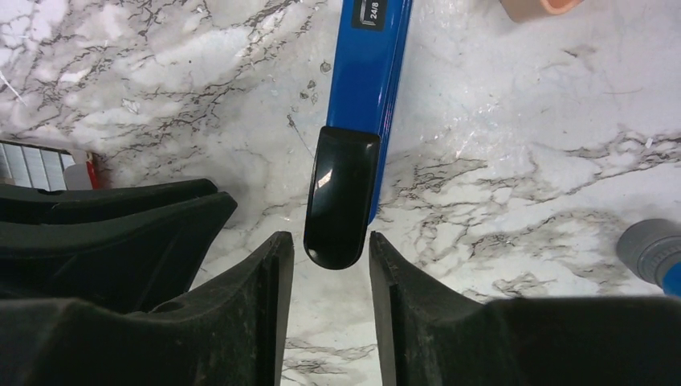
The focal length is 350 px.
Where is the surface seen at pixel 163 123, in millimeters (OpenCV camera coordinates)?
(-108, -43, 208)

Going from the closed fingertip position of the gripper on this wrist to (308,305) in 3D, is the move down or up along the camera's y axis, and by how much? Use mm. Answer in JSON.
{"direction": "down", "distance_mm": 59}

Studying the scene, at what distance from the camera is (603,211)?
0.192 metres

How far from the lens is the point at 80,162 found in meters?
0.218

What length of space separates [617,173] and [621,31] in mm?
70

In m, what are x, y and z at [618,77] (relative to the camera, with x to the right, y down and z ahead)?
(0.133, -0.057, 0.166)

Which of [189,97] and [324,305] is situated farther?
[324,305]

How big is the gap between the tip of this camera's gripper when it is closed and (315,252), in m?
0.011

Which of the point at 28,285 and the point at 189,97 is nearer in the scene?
the point at 28,285

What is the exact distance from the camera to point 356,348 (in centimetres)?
25.5

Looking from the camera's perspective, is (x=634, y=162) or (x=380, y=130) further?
(x=634, y=162)

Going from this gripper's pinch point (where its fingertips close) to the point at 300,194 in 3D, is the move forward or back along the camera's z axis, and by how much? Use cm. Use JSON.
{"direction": "forward", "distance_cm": 6.4}

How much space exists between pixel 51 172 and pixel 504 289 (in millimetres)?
303

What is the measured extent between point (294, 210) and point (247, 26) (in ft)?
0.348

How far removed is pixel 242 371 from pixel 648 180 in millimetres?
217

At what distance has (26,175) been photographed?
0.753ft

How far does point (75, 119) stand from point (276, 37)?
141mm

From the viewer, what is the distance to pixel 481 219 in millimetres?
204

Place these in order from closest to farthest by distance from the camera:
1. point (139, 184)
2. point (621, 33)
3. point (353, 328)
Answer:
point (621, 33)
point (139, 184)
point (353, 328)

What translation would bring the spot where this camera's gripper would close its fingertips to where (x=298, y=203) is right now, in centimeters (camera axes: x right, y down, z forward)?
(-2.2, -1.3, 6.7)

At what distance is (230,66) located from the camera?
0.190 meters

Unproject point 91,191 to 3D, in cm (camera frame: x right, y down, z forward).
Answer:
(-12.7, -0.2, 17.4)

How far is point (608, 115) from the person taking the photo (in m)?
0.173

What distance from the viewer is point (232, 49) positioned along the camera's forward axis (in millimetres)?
186

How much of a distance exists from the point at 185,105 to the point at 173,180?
5.0 cm

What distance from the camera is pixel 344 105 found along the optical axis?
143 millimetres

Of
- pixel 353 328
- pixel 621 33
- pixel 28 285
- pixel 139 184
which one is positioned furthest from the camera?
pixel 353 328
